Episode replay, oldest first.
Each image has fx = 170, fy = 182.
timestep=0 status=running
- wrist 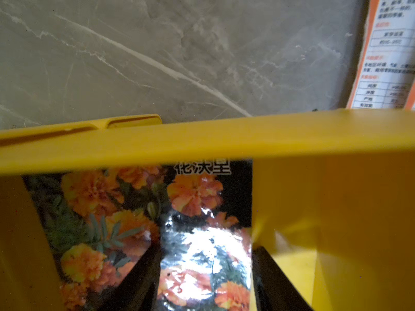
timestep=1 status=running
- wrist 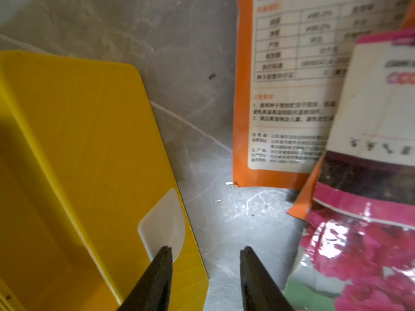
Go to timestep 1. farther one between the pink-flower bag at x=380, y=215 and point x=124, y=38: point x=124, y=38
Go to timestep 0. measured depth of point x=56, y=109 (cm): 17.1
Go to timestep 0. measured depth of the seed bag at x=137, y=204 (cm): 9.8
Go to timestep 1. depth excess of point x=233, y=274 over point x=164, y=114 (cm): 3.7
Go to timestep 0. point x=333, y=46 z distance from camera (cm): 12.8
